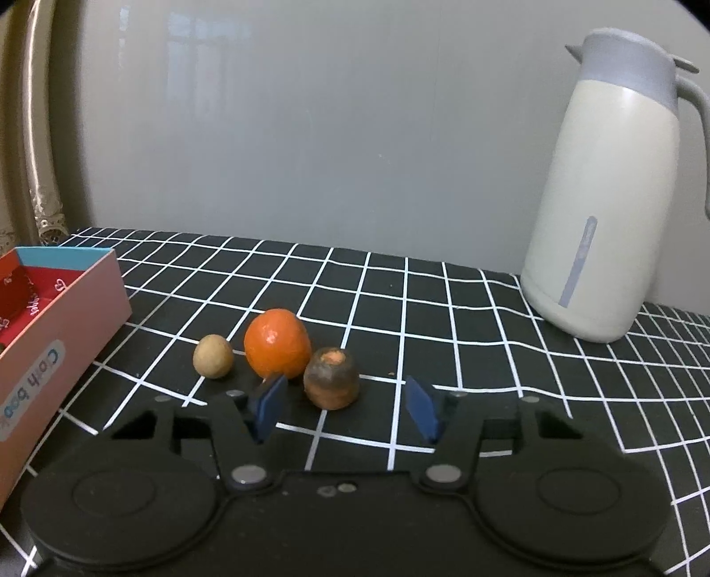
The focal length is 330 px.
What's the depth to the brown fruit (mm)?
around 160 mm
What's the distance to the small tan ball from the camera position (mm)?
around 171 mm
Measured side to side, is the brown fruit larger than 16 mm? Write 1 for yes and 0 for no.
1
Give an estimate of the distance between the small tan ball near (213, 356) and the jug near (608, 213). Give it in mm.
around 278 mm
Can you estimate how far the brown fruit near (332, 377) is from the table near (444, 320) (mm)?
around 121 mm
